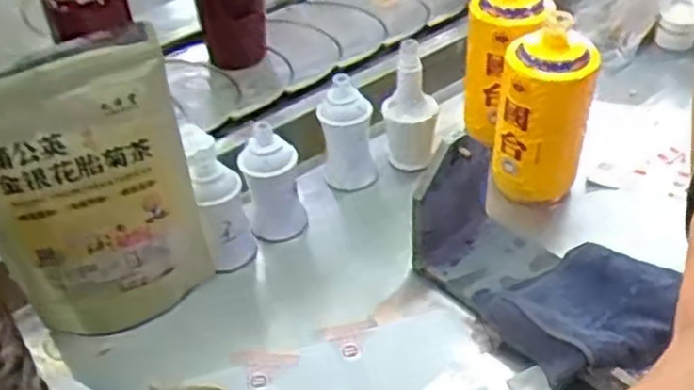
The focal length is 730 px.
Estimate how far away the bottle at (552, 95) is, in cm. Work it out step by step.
Edge pixels: (563, 11), (520, 204)
Physical span: about 19.6 cm
Span in the image = sqrt((563 - 520)^2 + (204 - 11)^2) = 198 px
Distance = focal length * physical span / span in the image = 730 * 19.6 / 198 = 72.3 cm
